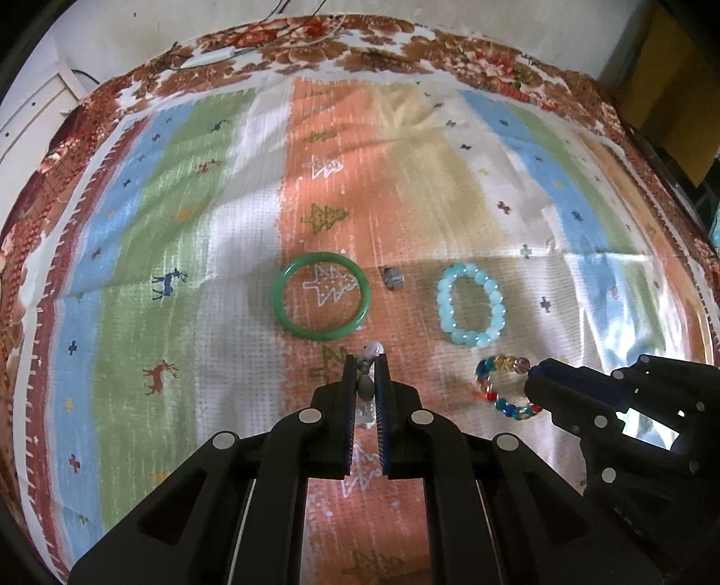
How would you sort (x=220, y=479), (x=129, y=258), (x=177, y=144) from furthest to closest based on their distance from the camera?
(x=177, y=144)
(x=129, y=258)
(x=220, y=479)

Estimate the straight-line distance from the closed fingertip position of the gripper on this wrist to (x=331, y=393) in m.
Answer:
0.039

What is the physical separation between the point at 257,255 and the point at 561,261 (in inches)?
11.95

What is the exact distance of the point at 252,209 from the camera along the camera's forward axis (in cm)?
23.4

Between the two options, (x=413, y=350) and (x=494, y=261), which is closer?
(x=413, y=350)

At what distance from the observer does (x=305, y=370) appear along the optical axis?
181 millimetres

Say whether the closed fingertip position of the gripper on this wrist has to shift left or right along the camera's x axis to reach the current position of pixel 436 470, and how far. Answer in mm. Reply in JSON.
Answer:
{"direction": "right", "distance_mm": 18}

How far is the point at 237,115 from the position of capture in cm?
30.9

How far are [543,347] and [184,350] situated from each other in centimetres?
29.3

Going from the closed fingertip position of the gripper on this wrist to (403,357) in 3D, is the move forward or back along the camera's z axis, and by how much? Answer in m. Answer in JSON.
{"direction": "forward", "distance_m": 0.062}

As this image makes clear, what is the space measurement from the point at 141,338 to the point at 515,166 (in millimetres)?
461

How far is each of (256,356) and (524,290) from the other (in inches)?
9.10

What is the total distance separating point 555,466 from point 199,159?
0.491m

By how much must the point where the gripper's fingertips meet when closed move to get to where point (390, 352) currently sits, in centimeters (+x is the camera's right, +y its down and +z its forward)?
(1.8, 0.4, 6.3)

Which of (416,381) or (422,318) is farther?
(422,318)

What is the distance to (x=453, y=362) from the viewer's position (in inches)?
7.58

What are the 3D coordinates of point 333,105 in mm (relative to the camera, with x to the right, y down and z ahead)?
(-46, -276, 327)

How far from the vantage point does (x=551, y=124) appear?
0.435 meters

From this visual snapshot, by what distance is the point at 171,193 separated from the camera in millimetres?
239

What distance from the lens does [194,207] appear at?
0.762ft

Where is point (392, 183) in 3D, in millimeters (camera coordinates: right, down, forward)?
(28, -117, 266)

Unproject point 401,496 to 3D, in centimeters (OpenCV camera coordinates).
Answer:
(2.4, 13.2, 14.8)

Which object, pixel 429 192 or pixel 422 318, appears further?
pixel 429 192

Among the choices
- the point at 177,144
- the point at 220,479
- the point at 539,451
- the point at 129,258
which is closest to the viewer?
the point at 220,479

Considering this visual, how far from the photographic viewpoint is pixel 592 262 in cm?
25.3

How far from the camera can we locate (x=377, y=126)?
31.6cm

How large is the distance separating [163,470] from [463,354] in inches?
9.56
